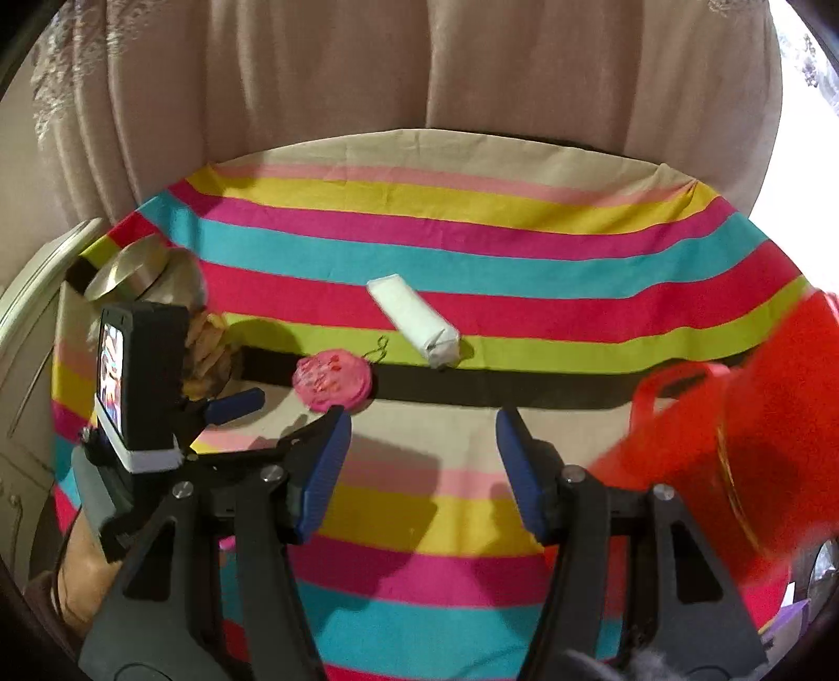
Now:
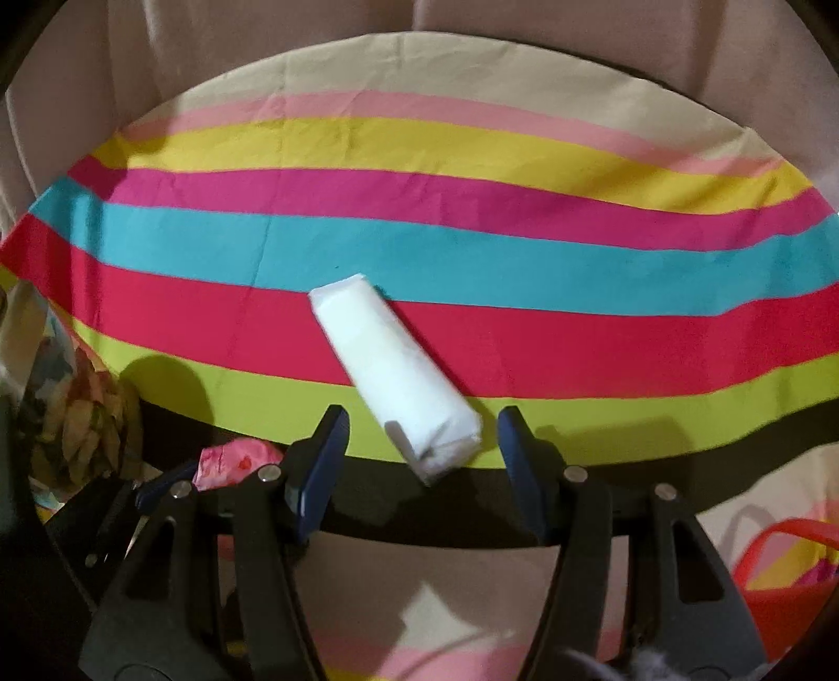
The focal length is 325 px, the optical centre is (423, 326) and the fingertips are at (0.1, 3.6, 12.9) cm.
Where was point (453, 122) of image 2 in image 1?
[449, 187]
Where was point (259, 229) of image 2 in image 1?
[331, 248]
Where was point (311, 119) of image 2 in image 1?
[364, 182]
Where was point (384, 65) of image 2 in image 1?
[408, 151]
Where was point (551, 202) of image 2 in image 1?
[510, 234]
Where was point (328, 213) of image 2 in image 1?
[376, 241]
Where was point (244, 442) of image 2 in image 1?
[330, 353]
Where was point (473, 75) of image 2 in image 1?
[461, 157]
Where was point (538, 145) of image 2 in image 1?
[500, 200]
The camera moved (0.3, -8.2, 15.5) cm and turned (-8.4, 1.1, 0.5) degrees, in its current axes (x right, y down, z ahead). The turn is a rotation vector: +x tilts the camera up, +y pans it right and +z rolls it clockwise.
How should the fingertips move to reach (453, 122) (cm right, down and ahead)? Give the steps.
Same point in image 1: (449, 187)
Lens distortion: large, but it has little effect on this depth
With the camera's turn undone = (449, 187) rotated by (8.4, -1.1, -0.5) degrees = (443, 126)
Shift in x = 443 − 453 = -10 px
Pixels from centre = 443 − 423 = 20 px
Depth = (focal length × move right − pixels from centre × move ahead) / shift = (325 × 0.3 − 20 × 15.5) / (-10) = (97.5 − 310) / (-10) = -212.5 / (-10) = 21.2 cm
Right of the camera ≈ 2.3 cm
Down from the camera ≈ -15.6 cm
From the fingertips = (right, down, depth) − fingertips = (2.3, -15.6, 21.2) − (0.1, 3.6, 12.9) = (2.2, -19.2, 8.3) cm
Between the fingers? no
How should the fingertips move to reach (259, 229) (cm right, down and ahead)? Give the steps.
Same point in image 1: (331, 248)
Lens distortion: too large to triangulate
Depth by eye ≈ 23.6 cm
Right of the camera ≈ -13.6 cm
Down from the camera ≈ -8.0 cm
From the fingertips = (right, down, depth) − fingertips = (-13.6, -8.0, 23.6) − (0.1, 3.6, 12.9) = (-13.7, -11.6, 10.7) cm
Between the fingers? no
